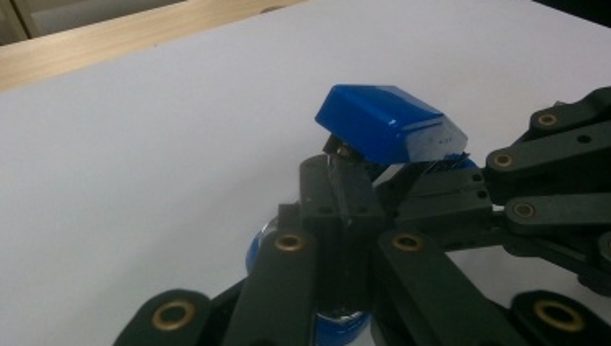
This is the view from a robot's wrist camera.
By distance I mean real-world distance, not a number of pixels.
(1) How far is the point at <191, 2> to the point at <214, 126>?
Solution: 0.222 meters
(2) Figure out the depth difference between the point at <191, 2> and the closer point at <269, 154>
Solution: 0.160 meters
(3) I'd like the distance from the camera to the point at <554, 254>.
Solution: 0.105 meters
